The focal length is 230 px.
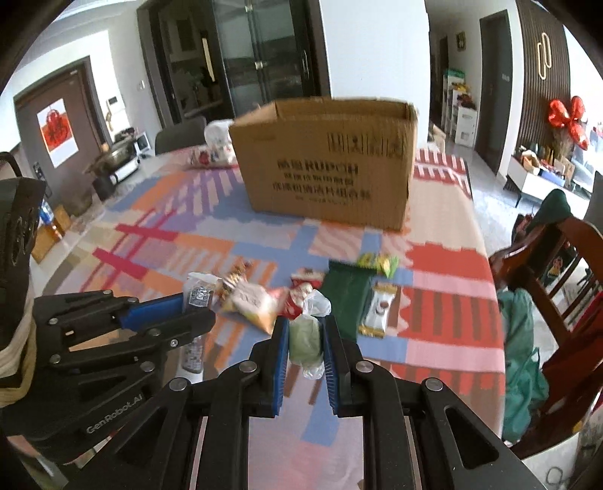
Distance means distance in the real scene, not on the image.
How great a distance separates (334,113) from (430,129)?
4.303ft

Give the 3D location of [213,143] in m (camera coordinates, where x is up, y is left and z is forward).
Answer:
(0.314, 0.245, 0.536)

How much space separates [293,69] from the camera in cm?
113.4

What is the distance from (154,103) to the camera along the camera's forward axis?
1394mm

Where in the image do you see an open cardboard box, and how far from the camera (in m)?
[328,165], 0.252 m

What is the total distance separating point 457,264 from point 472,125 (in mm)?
3484

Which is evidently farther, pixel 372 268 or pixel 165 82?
pixel 165 82

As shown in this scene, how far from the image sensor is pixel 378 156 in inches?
8.66

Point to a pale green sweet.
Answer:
[306, 339]

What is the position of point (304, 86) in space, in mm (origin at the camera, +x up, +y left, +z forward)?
(1126, 1, 1203)

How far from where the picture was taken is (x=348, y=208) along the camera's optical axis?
29.1 cm

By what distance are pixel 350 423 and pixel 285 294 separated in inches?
5.37

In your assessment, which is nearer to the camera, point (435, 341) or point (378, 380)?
point (378, 380)

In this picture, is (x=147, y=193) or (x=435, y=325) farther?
(x=147, y=193)

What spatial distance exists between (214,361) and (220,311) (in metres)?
0.058

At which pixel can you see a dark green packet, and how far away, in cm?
(347, 298), 21.7 cm

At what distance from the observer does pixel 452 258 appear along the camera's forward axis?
0.805ft

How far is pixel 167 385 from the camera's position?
6.1cm

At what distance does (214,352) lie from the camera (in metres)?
0.203

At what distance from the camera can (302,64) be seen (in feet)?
3.571
